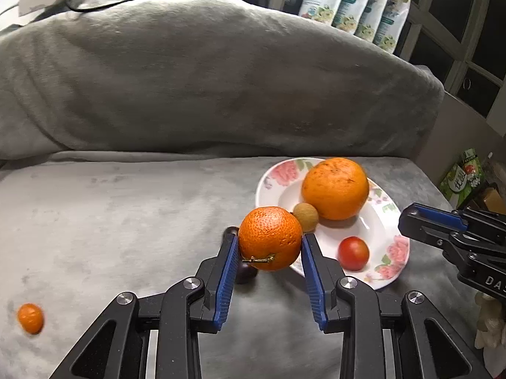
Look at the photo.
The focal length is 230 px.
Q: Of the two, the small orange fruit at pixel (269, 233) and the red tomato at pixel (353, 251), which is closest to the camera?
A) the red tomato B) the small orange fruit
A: B
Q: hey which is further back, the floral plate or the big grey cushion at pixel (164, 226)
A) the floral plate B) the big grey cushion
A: A
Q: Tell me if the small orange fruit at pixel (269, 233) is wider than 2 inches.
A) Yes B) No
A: B
